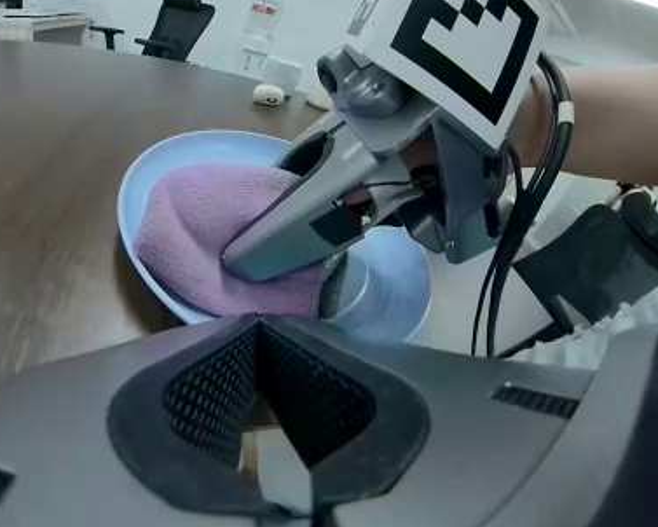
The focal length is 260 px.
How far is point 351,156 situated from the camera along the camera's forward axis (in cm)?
10.4

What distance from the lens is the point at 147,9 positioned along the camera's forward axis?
1246 mm

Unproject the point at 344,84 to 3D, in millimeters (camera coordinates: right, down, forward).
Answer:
(12, -85, 112)

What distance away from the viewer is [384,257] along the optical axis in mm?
249

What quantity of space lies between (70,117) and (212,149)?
0.640ft

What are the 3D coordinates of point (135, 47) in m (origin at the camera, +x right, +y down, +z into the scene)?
(-1.709, -1.935, 1.437)

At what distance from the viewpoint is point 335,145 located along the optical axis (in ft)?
0.387

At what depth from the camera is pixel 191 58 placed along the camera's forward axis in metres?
1.721

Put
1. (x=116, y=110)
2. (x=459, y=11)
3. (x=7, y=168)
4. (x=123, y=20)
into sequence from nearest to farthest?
1. (x=459, y=11)
2. (x=7, y=168)
3. (x=116, y=110)
4. (x=123, y=20)

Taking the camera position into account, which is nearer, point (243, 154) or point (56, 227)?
point (56, 227)

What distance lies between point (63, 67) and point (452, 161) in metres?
0.641

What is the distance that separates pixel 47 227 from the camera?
0.114 m

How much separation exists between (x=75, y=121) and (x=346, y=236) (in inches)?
12.97

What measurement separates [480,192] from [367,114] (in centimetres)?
5.8

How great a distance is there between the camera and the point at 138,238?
112mm

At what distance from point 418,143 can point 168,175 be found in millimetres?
125

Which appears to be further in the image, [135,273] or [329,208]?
[135,273]

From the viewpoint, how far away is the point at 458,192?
106mm

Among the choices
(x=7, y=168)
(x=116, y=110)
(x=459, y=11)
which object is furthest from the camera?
(x=116, y=110)

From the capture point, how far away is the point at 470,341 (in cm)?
25.1

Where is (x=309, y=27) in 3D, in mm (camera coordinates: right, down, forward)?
(-48, -2236, 1911)
